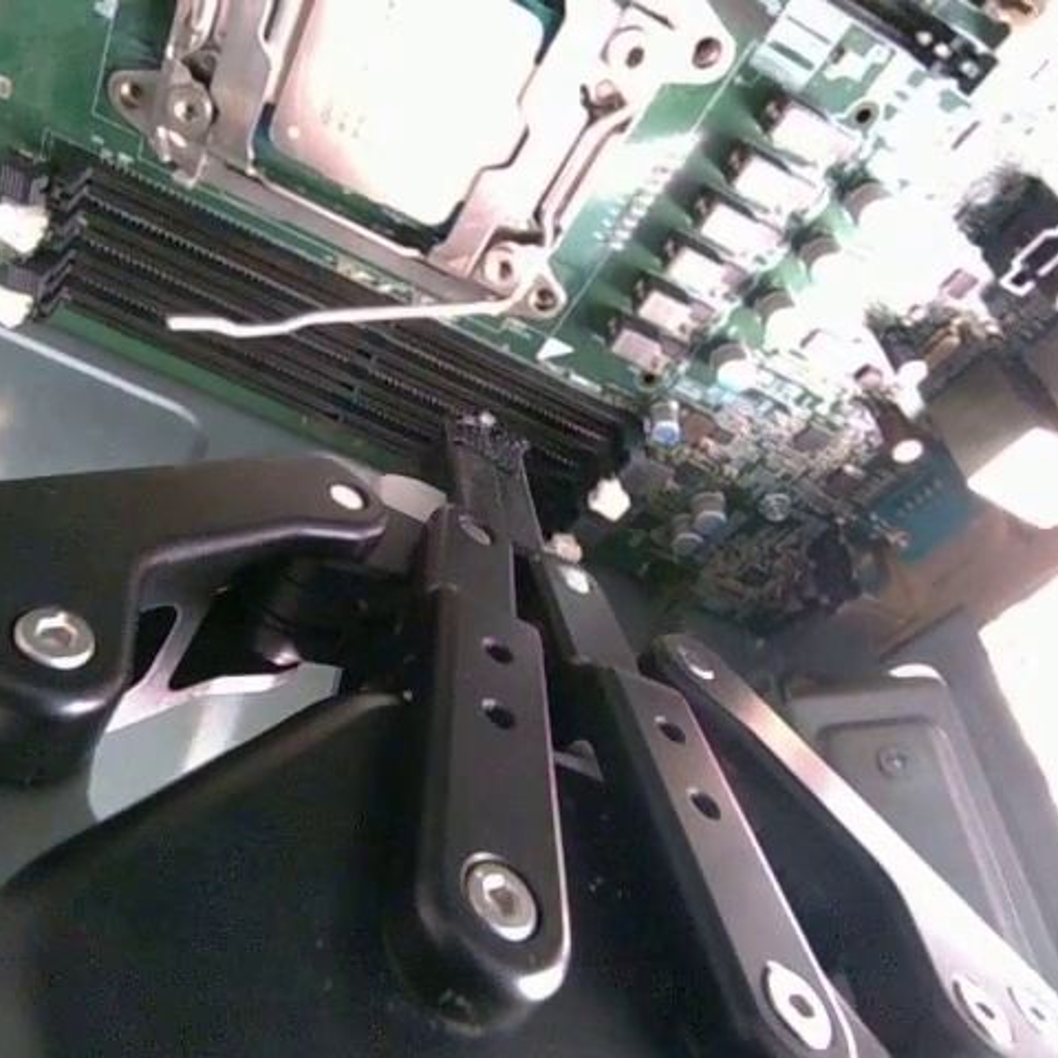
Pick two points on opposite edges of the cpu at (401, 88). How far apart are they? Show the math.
Actual size ≈ 4.3 cm
Opposite edges: (299, 49), (519, 133)
Size in the image = √((519 − 299)² + (133 − 49)²) = 235 px
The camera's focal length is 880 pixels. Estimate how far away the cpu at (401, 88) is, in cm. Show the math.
Depth = focal length × actual size / size in the image = 880 × 4.3 / 235 = 16.1 cm
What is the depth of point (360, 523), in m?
0.109
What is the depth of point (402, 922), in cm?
6.2
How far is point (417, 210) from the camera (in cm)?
17.2
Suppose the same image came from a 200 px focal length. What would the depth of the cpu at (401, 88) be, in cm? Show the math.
Depth = focal length × actual size / size in the image = 200 × 4.3 / 235 = 3.7 cm
